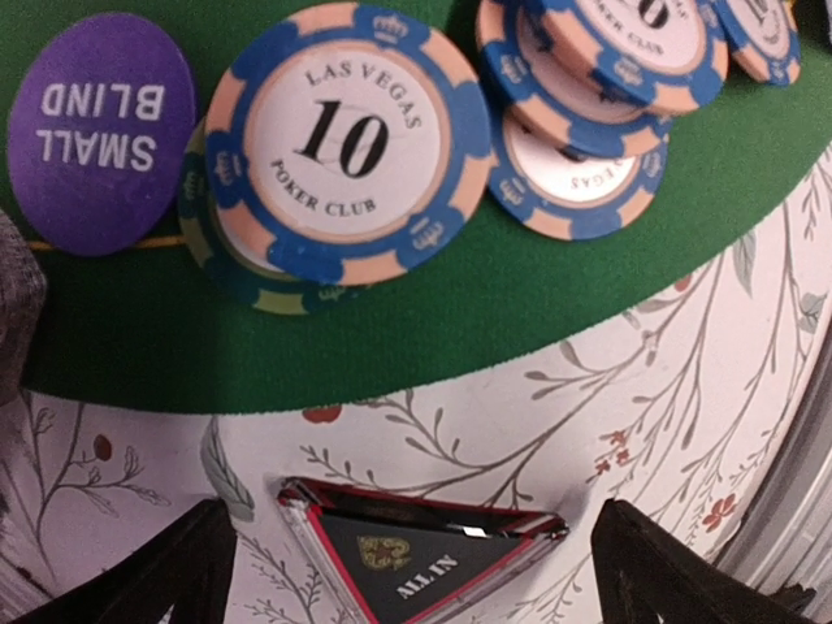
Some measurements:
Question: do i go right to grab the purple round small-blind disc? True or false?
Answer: false

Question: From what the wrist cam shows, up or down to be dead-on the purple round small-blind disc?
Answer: Move the hand up.

